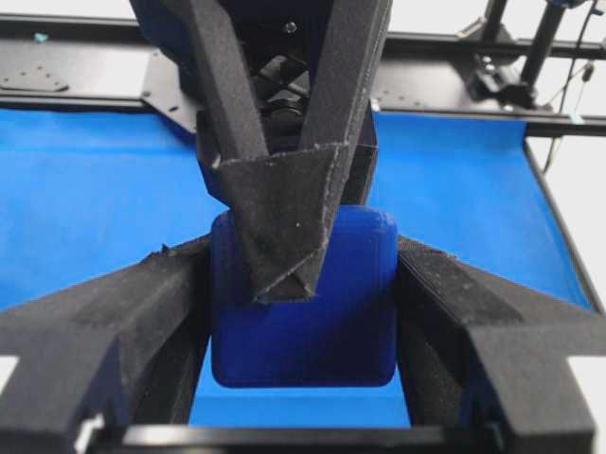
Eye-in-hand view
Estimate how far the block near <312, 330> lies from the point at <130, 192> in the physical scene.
Looks like 44.7 centimetres.
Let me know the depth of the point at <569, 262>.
It's roughly 53.6 centimetres from the lens.
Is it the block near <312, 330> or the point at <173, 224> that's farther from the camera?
The point at <173, 224> is further.
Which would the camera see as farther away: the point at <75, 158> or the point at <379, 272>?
Looks like the point at <75, 158>.
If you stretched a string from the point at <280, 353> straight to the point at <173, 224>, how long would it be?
Estimated: 40.6 centimetres.
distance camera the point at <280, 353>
Looks like 14.1 centimetres.
